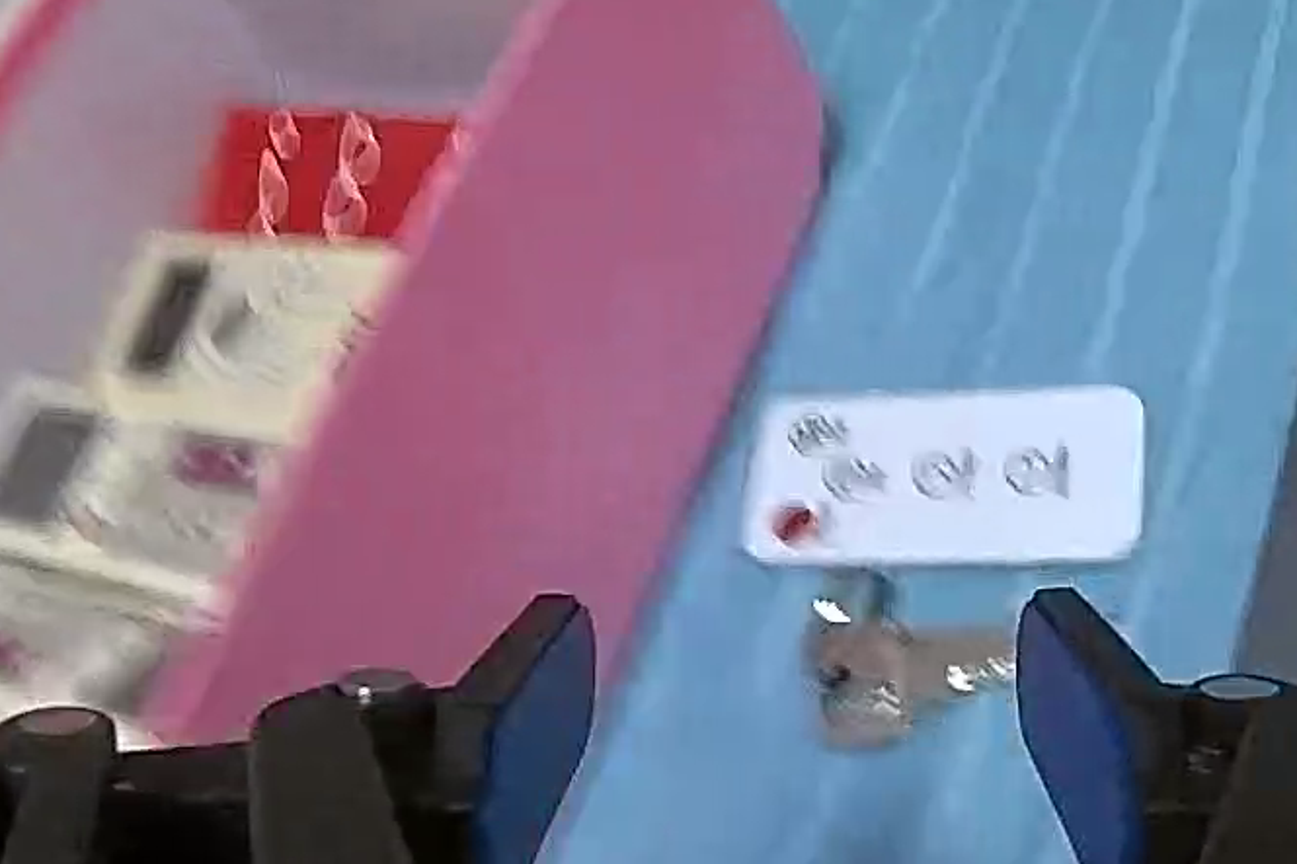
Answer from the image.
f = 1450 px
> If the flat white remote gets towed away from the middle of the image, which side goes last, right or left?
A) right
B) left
B)
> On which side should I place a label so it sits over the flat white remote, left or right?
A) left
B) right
B)
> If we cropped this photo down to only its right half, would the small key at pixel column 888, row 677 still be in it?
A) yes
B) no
A)
